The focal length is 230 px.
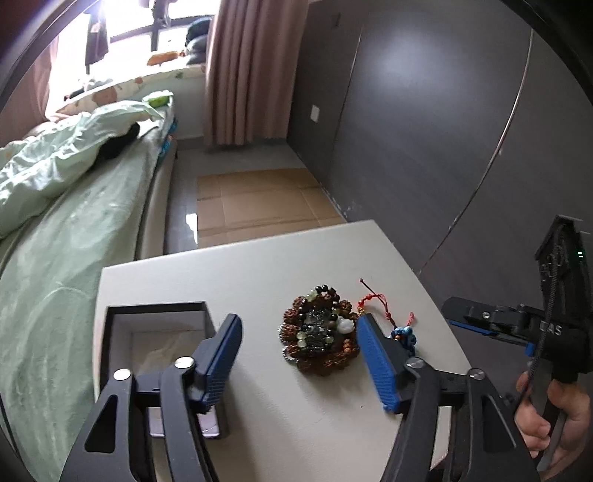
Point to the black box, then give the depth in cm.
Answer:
(156, 334), 19.8 cm

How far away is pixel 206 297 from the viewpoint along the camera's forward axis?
0.24 metres

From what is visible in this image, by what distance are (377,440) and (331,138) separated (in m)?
1.18

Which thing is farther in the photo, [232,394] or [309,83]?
[309,83]

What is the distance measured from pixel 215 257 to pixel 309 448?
0.24m

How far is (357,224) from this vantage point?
35.9cm

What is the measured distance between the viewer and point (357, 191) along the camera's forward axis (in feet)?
3.09

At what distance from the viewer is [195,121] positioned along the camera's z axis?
126.3 centimetres

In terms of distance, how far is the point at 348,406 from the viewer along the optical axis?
18.4 cm

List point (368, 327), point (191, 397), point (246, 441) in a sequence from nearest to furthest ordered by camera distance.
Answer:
point (191, 397), point (368, 327), point (246, 441)

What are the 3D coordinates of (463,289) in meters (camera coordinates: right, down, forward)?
(0.475, 0.092, 0.525)

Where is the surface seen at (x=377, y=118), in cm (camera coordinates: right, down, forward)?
(30.2, -52.6, 71.2)

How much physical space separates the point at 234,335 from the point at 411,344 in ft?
0.68

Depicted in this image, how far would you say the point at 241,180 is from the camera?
1.19m

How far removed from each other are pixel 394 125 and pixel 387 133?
50 mm

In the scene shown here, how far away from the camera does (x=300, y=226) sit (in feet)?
3.27

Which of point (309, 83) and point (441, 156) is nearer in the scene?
point (441, 156)

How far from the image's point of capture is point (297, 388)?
0.19 m
